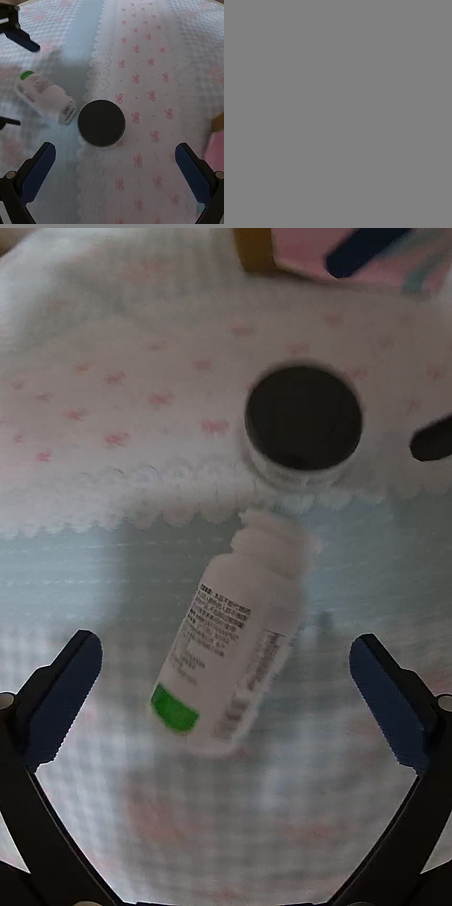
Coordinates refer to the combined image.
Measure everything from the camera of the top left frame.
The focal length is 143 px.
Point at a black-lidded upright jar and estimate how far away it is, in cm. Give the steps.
Position in the image: (101, 122)
Endpoints: (77, 123), (125, 123)
Size in the image = 125 - 77 = 48 px
Actual size: about 5.2 cm
Depth = focal length * actual size / size in the image = 143 * 5.2 / 48 = 15.5 cm
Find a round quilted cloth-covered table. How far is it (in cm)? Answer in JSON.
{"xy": [195, 42], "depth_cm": 24.4}
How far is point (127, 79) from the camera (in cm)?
21.7
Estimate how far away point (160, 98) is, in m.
0.202
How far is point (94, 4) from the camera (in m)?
0.319
